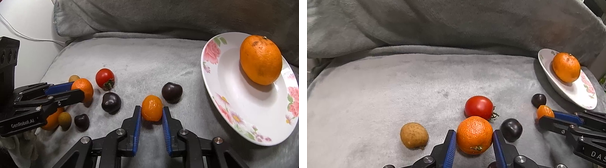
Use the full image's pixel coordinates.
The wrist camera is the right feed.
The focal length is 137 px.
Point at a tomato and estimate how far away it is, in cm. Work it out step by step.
Pixel: (479, 106)
Opposite edges: (465, 105), (494, 109)
Span in pixels = √((494 - 465)² + (109 - 105)²) = 29 px
True span ≈ 3.4 cm
Distance = focal length · true span / span in pixels = 137 · 3.4 / 29 = 16.1 cm
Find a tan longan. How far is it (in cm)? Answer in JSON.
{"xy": [414, 136], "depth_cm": 11.9}
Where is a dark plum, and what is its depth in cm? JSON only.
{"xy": [511, 130], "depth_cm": 15.0}
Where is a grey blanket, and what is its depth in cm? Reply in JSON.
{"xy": [388, 84], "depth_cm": 16.6}
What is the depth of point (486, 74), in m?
0.221
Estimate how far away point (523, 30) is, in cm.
22.3
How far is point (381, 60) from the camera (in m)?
0.188
